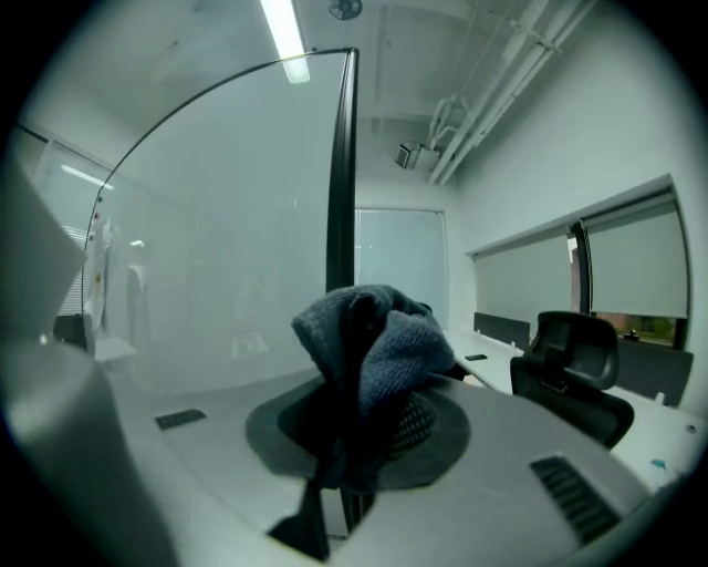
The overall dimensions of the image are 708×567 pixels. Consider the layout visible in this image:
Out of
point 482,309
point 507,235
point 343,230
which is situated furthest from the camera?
point 482,309

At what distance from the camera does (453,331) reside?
1891 millimetres

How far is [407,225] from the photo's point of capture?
2.08 meters

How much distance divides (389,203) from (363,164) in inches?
29.48

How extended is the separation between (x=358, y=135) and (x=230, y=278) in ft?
10.16

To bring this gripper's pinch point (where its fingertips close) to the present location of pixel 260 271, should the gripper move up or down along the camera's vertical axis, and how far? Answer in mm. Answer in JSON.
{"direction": "up", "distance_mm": 63}

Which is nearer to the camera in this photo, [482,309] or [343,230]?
[343,230]

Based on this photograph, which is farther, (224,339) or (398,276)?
(398,276)

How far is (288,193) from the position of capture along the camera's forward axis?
143mm

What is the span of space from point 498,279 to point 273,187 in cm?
217.5

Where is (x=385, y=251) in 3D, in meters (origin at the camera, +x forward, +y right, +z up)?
(2.080, 0.325, 0.397)

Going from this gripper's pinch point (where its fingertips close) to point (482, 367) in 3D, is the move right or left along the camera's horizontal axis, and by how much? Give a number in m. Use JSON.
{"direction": "right", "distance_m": 0.844}

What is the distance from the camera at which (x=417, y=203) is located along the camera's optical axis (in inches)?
81.68

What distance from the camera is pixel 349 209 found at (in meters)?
0.14

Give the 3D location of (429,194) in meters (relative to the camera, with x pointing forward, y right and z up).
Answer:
(2.067, 0.971, 1.236)

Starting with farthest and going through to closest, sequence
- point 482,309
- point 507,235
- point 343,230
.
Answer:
1. point 482,309
2. point 507,235
3. point 343,230

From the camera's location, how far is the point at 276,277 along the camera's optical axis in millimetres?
141

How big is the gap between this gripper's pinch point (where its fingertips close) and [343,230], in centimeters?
10.1

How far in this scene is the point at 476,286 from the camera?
197.0 cm

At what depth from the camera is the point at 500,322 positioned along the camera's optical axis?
51.45 inches

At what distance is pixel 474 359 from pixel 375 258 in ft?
4.96

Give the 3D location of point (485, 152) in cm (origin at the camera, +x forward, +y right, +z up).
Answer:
(133.7, 142.1, 148.8)

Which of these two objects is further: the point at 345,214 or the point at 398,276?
the point at 398,276

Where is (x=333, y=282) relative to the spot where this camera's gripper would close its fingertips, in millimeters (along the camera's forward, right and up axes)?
(29, -14, 53)

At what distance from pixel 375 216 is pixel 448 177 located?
4.192 ft

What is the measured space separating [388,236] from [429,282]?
0.79 metres

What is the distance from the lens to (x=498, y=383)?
2.286 ft
